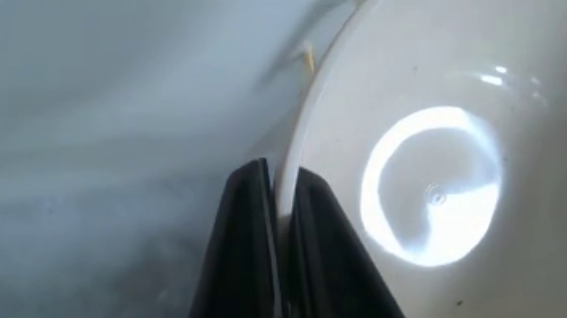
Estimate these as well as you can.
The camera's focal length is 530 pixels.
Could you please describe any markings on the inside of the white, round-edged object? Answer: It has a few small dark specks scattered over its smooth, glossy inside.
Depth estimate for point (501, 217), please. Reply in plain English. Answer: The camera is 18.5 centimetres from point (501, 217).
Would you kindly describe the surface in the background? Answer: A smooth, pale grey-blue surface
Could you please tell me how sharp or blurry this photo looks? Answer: Somewhat soft and blurry
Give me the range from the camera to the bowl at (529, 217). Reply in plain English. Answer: It's 18.4 centimetres away.
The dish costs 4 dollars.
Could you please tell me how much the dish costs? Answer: The dish costs 4 dollars.
